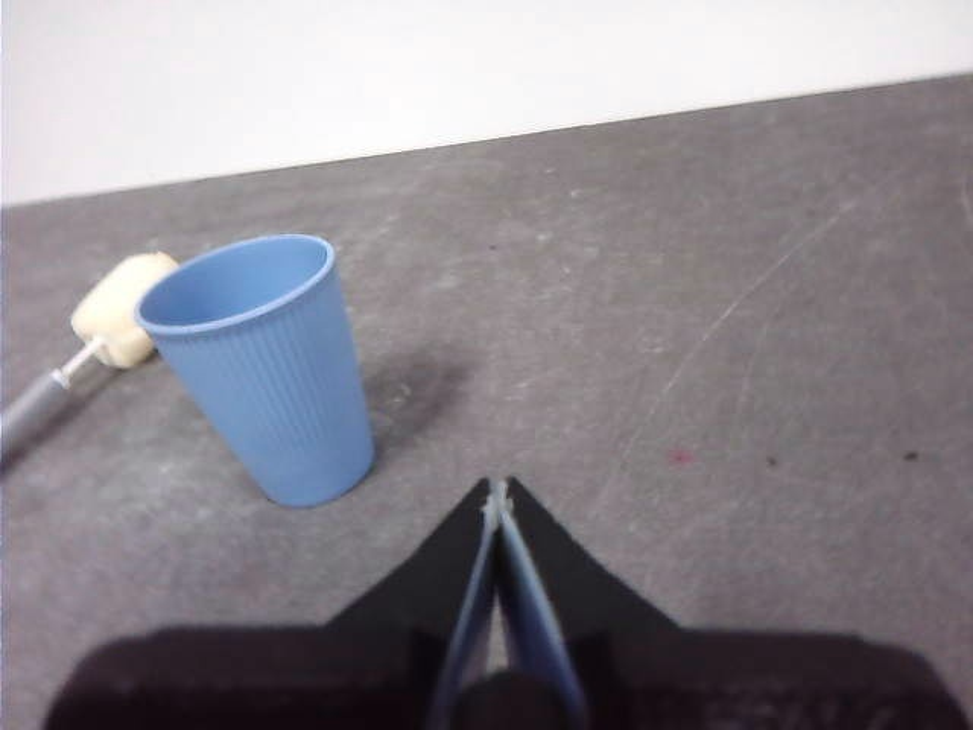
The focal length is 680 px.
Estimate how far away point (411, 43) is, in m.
0.702
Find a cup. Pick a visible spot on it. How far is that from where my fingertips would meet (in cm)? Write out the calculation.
Where the fingertips would meet: pixel (498, 495), depth ~ 13.4 cm
Cup: pixel (248, 320), depth ~ 25.4 cm
Forward = object depth - fingertip depth = 25.4 - 13.4 = 12.0 cm
Right of the fingertips ~ -9.2 cm
Down from the fingertips ~ -4.2 cm
Straight-line distance = sqrt(forward**2 + right**2 + down**2) = sqrt(12.0**2 + (-9.2)**2 + (-4.2)**2) = 15.7 cm
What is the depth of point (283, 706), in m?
0.053
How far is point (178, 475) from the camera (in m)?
0.360
